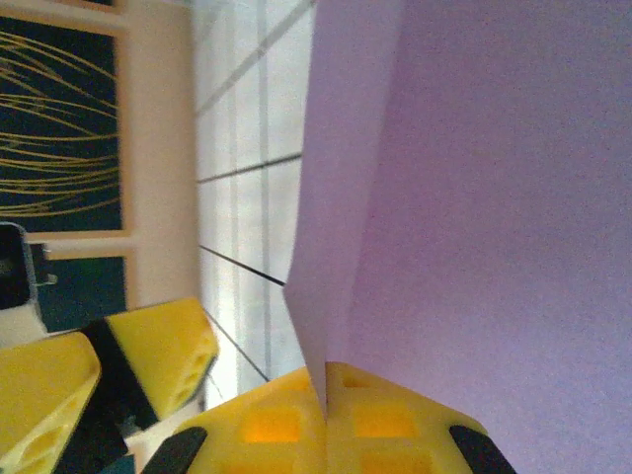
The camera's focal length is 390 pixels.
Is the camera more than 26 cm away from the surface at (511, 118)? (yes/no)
no
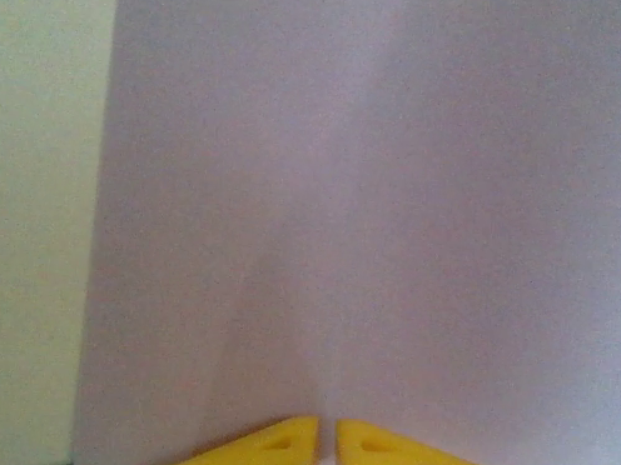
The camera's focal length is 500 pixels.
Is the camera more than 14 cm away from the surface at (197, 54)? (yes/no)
no
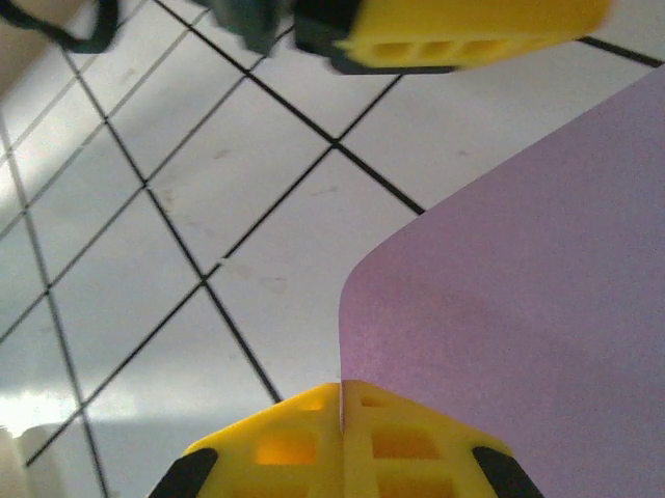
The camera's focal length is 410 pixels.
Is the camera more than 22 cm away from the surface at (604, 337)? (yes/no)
no
